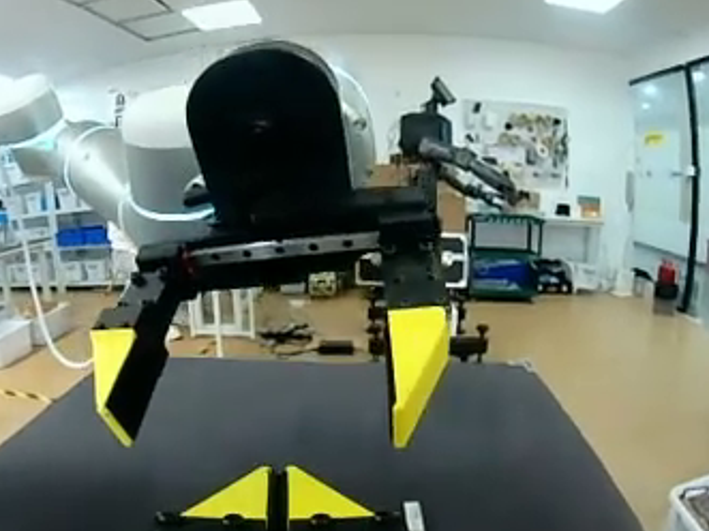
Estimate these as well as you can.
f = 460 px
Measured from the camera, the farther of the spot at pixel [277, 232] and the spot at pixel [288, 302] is the spot at pixel [288, 302].
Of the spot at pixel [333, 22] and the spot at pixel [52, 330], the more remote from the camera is the spot at pixel [333, 22].
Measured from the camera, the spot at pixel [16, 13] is 2.3 metres away.
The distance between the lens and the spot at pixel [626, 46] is 3.6 metres.
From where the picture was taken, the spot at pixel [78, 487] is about 0.3 metres away.
